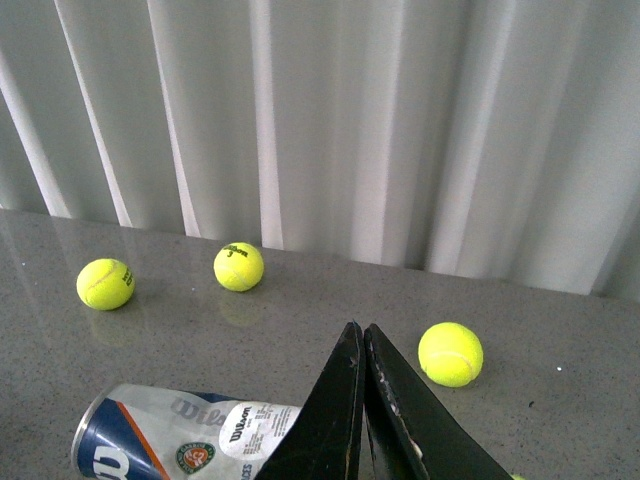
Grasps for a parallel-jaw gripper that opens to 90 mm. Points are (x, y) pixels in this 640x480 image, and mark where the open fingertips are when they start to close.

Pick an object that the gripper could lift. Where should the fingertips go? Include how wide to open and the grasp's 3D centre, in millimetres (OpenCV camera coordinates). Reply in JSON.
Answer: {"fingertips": [[207, 270], [270, 263]], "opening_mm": 88, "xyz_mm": [-115, 31, 568]}

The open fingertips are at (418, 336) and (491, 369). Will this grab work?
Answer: Yes

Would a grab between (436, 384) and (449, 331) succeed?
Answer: Yes

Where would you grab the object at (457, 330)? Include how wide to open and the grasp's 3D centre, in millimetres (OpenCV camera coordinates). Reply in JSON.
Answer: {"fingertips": [[410, 356], [485, 349]], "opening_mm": 88, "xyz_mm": [141, 119, 438]}

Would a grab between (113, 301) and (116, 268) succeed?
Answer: Yes

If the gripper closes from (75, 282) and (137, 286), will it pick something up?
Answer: Yes

